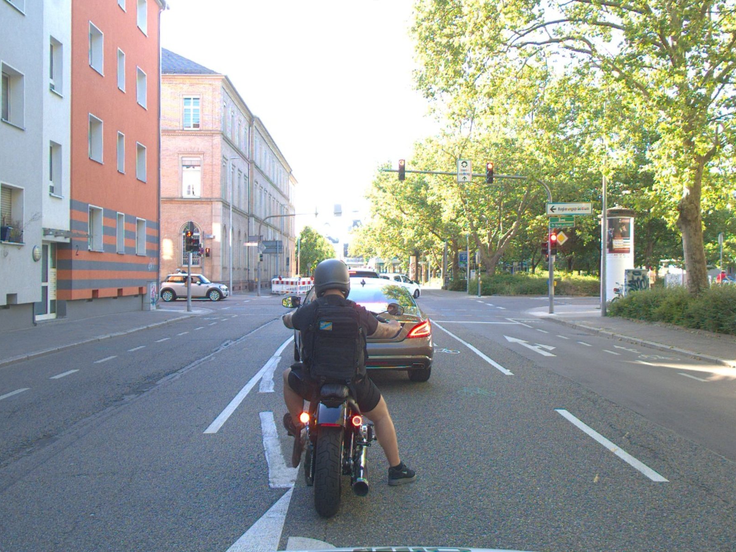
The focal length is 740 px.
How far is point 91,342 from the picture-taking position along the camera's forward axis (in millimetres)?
17053

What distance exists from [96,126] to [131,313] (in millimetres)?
6584

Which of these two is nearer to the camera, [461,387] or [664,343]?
[461,387]

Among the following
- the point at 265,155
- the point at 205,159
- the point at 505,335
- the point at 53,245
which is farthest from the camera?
the point at 265,155

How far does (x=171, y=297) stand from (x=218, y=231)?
29.7 feet

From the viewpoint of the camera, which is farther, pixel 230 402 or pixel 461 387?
pixel 461 387

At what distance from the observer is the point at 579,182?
5036 centimetres

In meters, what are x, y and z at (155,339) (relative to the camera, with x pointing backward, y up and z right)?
(-17.96, -1.46, -5.12)

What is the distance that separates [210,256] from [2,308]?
98.1ft

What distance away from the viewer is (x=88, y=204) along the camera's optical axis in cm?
2310

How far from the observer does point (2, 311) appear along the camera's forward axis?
1798 cm

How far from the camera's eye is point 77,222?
72.9 feet

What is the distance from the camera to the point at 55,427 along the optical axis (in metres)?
7.78

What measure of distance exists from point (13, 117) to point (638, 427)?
1695cm

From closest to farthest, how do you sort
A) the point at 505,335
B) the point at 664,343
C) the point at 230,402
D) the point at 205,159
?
the point at 230,402, the point at 664,343, the point at 505,335, the point at 205,159

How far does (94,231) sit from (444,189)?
38.8 meters

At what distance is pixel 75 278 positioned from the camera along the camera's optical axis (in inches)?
868

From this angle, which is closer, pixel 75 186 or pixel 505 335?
pixel 505 335

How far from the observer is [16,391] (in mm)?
9941

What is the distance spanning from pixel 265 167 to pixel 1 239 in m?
53.0

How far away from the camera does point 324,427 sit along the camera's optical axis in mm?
4455

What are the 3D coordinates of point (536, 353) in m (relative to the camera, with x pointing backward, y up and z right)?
(-14.68, -1.47, 3.32)

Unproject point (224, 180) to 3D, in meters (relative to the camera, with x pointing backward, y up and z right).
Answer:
(-50.48, 6.20, -9.77)
